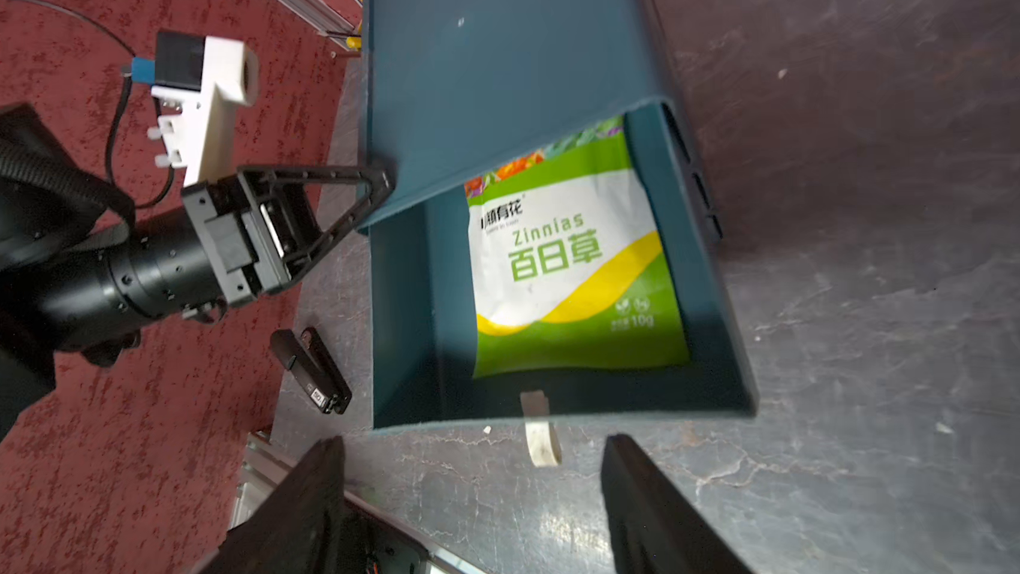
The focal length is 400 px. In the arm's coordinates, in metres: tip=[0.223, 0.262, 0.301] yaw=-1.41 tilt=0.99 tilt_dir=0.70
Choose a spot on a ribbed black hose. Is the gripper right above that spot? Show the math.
Ribbed black hose: pixel (35, 168)
Going straight down, the gripper lands at: (699, 409)
Error right in the picture ≈ -0.207 m
Error up in the picture ≈ 0.105 m
Picture right, in the arm's axes = (cos(yaw), sin(yaw)) = (cos(-1.41), sin(-1.41)) = (0.160, -0.987)
Picture up, in the arm's axes = (-sin(yaw), cos(yaw)) = (0.987, 0.160)
Move = error right × picture right + error up × picture up = -0.207 × (0.160, -0.987) + 0.105 × (0.987, 0.160) = (0.071, 0.221) m
New position = tip + move = (0.223, 0.262) + (0.071, 0.221) = (0.294, 0.483) m
Distance to move = √(0.071² + 0.221²) = 0.232 m
Lined up (within 0.02 m)? 0.232 ≥ 0.02, so no
